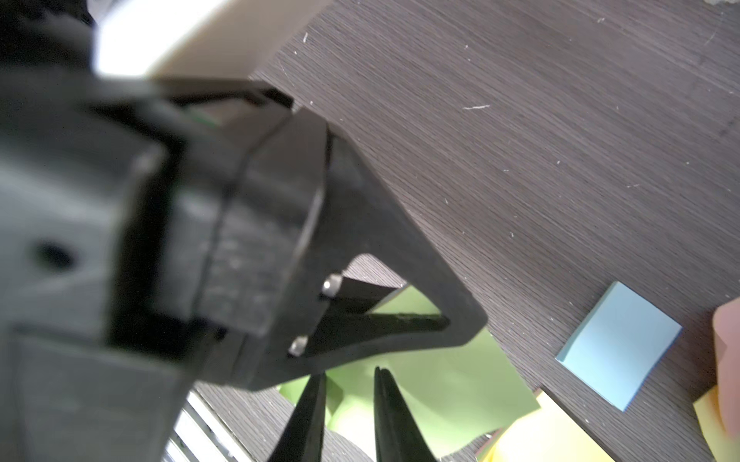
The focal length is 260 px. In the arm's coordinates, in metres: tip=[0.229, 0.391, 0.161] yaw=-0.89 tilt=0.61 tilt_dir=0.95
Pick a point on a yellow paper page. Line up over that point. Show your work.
Yellow paper page: pixel (543, 437)
Going straight down, the gripper lands at: (358, 381)
Offset right in the image ≈ 0.124 m
Offset up in the image ≈ -0.085 m
Image right, in the arm's axes = (cos(yaw), sin(yaw)) = (cos(-0.89), sin(-0.89)) = (0.629, -0.777)
Image up, in the arm's axes = (-sin(yaw), cos(yaw)) = (0.777, 0.629)
Move = offset right × image right + offset up × image up = 0.124 × (0.629, -0.777) + (-0.085) × (0.777, 0.629) = (0.012, -0.150) m
Goal = tip + move = (0.229, 0.391) + (0.012, -0.150) = (0.241, 0.241) m
Length of the move = √(0.012² + (-0.150)²) = 0.150 m
Already lined up (within 0.02 m)? 0.150 ≥ 0.02, so no
